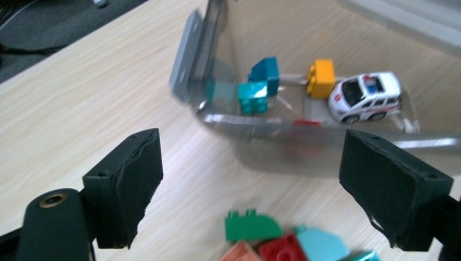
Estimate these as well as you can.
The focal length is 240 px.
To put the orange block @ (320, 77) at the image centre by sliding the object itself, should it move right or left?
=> Left
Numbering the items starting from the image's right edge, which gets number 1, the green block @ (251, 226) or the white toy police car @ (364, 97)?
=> The white toy police car
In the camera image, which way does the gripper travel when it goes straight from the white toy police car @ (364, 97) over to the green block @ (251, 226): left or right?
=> Left
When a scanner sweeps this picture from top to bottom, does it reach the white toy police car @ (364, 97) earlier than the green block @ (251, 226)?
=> Yes
